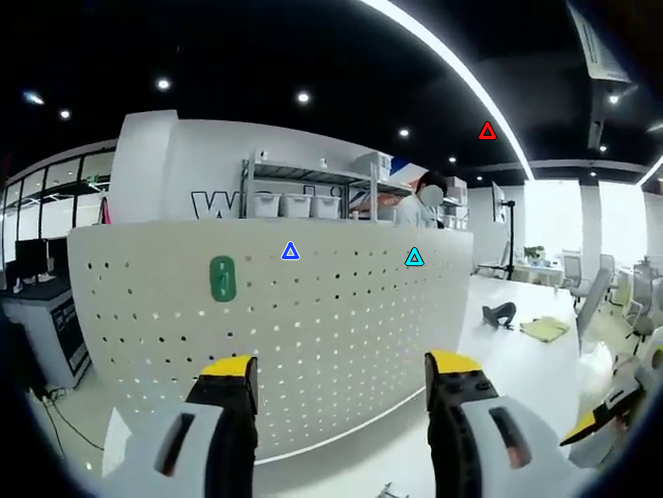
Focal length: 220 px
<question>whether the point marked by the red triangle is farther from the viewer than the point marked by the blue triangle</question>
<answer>Yes.</answer>
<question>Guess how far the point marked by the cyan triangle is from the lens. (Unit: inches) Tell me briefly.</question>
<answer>The camera is 13.2 inches from the point marked by the cyan triangle.</answer>
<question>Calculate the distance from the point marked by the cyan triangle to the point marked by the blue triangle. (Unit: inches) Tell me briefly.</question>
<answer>8.1 inches</answer>
